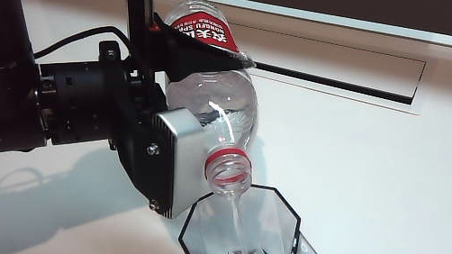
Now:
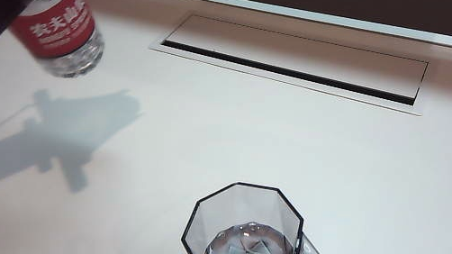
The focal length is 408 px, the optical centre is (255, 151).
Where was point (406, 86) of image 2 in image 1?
[405, 85]
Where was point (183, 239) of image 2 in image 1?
[180, 238]
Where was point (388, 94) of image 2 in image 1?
[387, 93]
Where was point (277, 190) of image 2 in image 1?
[274, 189]
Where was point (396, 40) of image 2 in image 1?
[396, 39]
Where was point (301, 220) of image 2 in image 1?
[298, 219]
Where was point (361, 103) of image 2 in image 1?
[361, 102]
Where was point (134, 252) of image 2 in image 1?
[133, 252]
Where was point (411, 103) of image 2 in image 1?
[409, 102]
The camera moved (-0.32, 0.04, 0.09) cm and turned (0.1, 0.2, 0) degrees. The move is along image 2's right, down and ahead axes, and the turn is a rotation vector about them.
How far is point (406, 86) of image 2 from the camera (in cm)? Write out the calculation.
In image 1: (405, 85)
Lens distortion: small
Corrected for the turn = (405, 85) rotated by (-0.1, -0.2, 0) degrees = (403, 86)
Disparity in x = 403 − 406 = -3 px, too small to triangulate
Depth by eye ≈ 52.0 cm
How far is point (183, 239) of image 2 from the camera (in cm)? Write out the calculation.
In image 1: (180, 238)
Lens distortion: small
Corrected for the turn = (180, 238) rotated by (-0.1, -0.2, 0) degrees = (178, 239)
Disparity in x = 178 − 183 = -5 px, too small to triangulate
Depth by eye ≈ 26.8 cm
